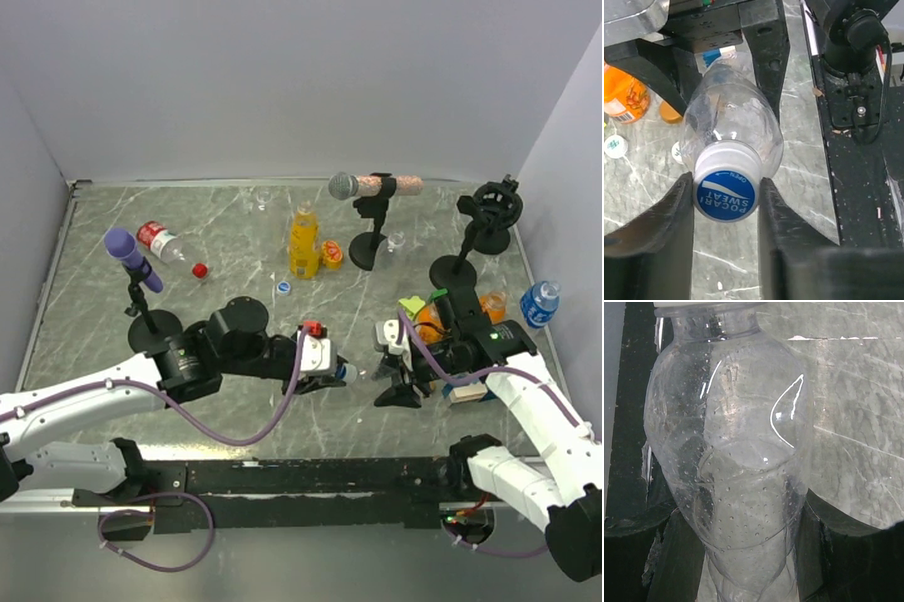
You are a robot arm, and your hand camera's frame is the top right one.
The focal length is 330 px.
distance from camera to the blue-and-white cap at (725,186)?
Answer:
Close to 133 millimetres.
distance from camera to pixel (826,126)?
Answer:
Close to 407 millimetres.
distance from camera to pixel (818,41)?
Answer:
Close to 456 millimetres.
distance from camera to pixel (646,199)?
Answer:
Close to 403 millimetres.
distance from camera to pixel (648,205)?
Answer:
Close to 399 millimetres.
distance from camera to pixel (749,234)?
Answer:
Close to 370 millimetres.
